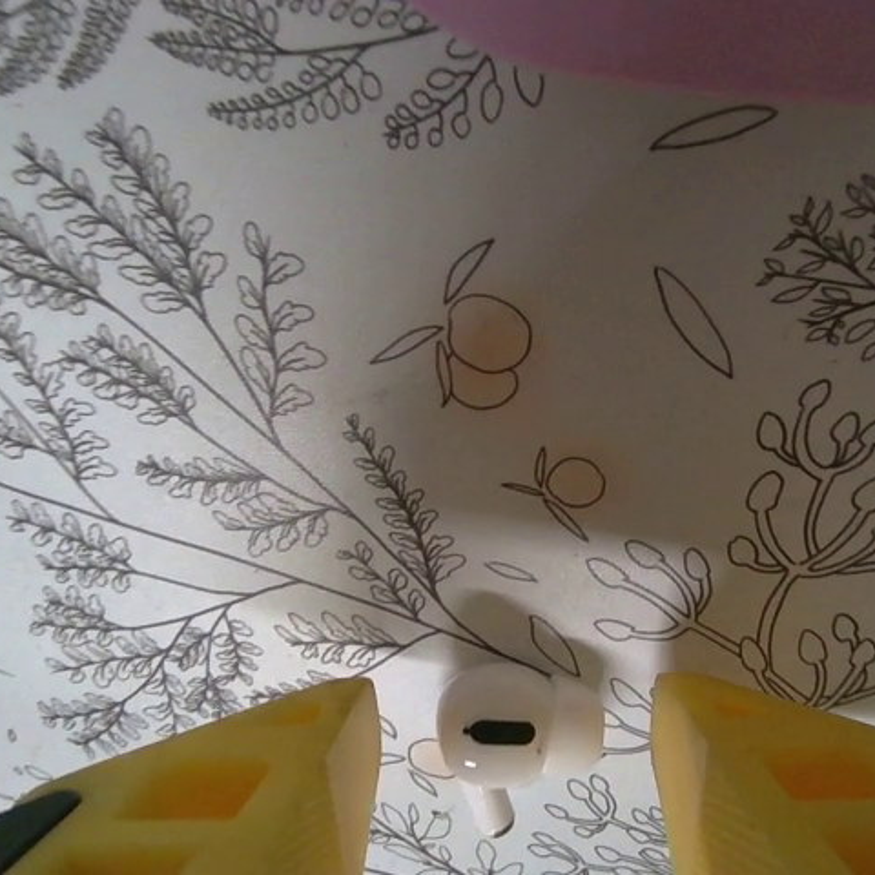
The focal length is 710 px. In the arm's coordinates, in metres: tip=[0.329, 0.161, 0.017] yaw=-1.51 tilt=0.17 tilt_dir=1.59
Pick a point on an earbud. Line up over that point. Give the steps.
Earbud: pixel (505, 730)
Spot straight below the gripper: (515, 708)
Offset right in the picture ≈ 0.000 m
Offset up in the picture ≈ 0.004 m
Picture right, in the arm's axes = (cos(yaw), sin(yaw)) = (cos(-1.51), sin(-1.51)) = (0.061, -0.998)
Picture up, in the arm's axes = (-sin(yaw), cos(yaw)) = (0.998, 0.061)
Move = offset right × picture right + offset up × picture up = 0.000 × (0.061, -0.998) + 0.004 × (0.998, 0.061) = (0.004, 0.000) m
Goal = tip + move = (0.329, 0.161) + (0.004, 0.000) = (0.333, 0.161) m
Distance to move = √(0.004² + 0.000²) = 0.004 m
Lined up before the move (within 0.02 m)? 0.004 < 0.02, so yes
